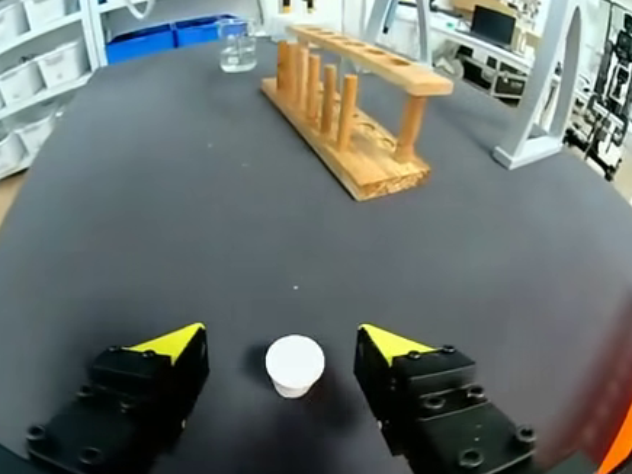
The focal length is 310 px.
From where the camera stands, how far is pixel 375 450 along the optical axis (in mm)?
104

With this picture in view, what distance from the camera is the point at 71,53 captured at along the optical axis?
1088 millimetres

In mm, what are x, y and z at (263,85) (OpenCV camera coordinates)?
(-63, -190, 348)

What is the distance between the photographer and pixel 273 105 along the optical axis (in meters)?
0.32

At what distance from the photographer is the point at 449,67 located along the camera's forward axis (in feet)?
8.06

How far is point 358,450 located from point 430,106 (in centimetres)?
38.0

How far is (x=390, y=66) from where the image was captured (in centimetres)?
18.1

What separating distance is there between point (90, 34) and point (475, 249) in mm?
1996

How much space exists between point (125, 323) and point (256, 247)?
0.09 m

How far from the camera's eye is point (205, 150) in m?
0.25

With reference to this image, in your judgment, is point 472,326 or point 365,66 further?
point 365,66

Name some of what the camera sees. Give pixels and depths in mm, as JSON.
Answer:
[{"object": "stopper", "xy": [295, 365], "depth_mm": 104}]

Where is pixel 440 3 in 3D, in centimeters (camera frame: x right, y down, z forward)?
(143.8, -244.7, 239.2)

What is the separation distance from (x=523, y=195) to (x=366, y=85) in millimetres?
269

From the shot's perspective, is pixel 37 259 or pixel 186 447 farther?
pixel 37 259

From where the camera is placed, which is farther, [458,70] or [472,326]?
[458,70]

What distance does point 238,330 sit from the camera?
14.0 cm

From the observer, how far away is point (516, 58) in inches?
50.18
